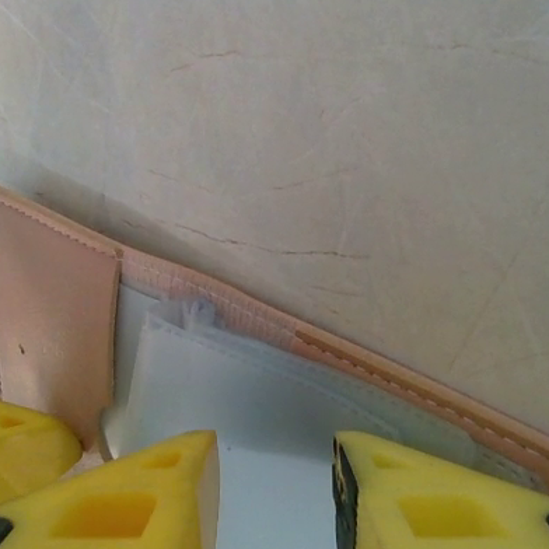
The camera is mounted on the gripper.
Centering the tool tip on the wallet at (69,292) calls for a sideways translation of 51 mm to the left.
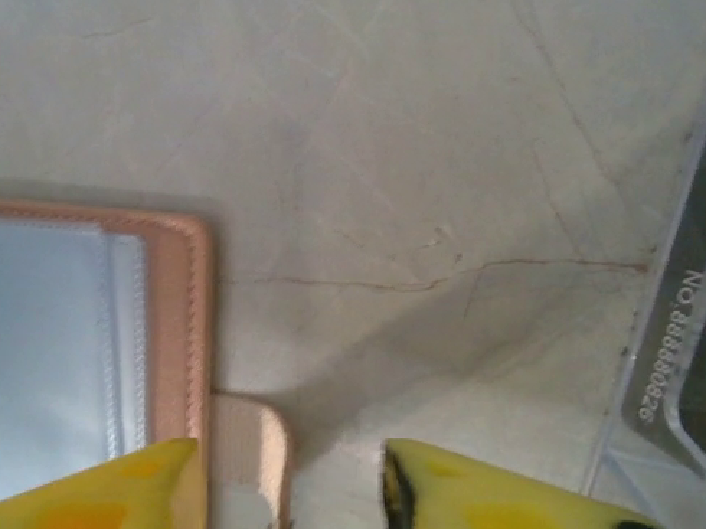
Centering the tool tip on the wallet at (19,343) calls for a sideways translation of 69 mm to the left.
